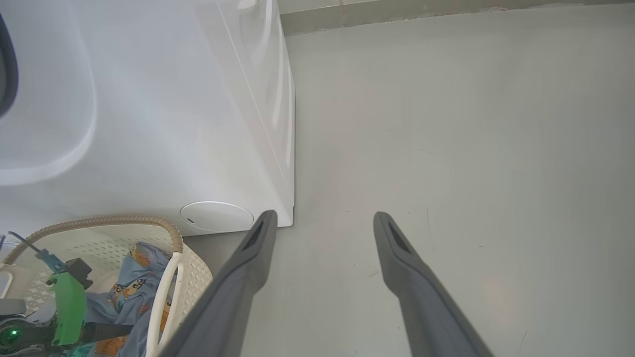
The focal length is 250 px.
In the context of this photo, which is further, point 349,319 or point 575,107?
point 575,107

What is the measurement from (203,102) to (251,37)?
0.391ft

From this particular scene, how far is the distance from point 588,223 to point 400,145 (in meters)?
0.321

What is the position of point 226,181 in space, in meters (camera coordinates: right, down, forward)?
(-0.111, 0.005, 0.292)

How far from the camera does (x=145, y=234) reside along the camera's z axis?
1.110 ft

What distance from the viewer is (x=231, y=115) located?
0.697ft

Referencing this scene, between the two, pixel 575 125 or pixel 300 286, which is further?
pixel 575 125

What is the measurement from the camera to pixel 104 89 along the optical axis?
0.181 meters

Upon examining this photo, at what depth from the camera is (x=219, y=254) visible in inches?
16.03

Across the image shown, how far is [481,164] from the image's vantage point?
0.449 metres

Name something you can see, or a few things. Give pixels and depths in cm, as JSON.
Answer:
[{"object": "white washing machine", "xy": [173, 124], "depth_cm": 21.6}]

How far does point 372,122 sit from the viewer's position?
0.546 meters

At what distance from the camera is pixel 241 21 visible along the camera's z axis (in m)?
0.239

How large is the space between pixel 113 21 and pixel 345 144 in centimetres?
42.1

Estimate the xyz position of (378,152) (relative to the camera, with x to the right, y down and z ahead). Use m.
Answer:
(0.122, -0.050, 0.496)

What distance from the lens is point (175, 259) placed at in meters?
0.271

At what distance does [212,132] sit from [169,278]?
16.4cm

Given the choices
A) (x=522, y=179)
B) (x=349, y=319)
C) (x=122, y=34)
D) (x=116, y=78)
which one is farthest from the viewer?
(x=522, y=179)
